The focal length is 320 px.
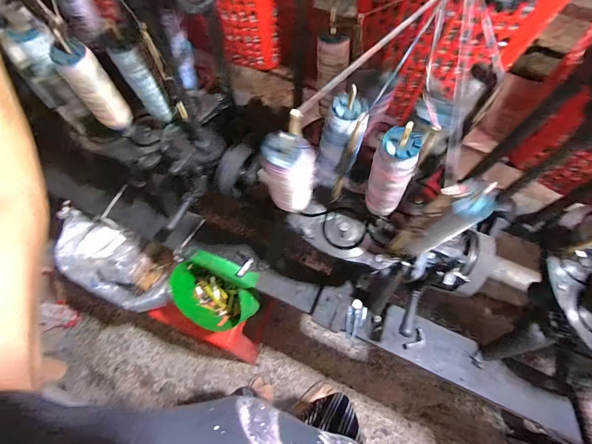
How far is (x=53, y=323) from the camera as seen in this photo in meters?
1.139

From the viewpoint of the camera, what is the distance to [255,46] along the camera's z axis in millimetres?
802

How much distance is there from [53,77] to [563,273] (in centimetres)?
88.4

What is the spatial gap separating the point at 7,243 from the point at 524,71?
107.5 centimetres

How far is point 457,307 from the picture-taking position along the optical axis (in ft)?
4.094

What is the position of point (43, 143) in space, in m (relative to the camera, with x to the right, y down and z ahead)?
(-0.558, -0.174, 0.701)

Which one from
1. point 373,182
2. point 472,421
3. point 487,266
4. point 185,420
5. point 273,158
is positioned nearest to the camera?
point 185,420

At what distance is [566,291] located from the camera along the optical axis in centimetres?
50.2

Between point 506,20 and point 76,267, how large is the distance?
1.022 meters

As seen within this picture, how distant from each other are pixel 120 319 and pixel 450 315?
1.295m

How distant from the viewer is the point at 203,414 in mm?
284

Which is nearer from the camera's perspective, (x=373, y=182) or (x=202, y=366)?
(x=373, y=182)

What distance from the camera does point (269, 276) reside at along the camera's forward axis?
0.716 m

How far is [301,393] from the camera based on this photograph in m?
1.182

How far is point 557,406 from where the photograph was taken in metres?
0.613

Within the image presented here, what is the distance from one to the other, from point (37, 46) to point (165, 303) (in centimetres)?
55.7

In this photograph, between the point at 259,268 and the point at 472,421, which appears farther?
the point at 472,421

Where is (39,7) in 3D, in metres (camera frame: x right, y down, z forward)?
(-0.392, -0.327, 0.485)

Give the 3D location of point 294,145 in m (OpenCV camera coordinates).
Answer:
(-0.001, -0.093, 0.385)

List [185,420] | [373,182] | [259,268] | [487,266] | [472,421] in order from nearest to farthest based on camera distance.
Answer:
1. [185,420]
2. [373,182]
3. [487,266]
4. [259,268]
5. [472,421]

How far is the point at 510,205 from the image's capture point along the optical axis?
0.587 meters

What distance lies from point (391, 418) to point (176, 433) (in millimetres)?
1155

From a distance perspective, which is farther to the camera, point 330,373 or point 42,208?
point 330,373
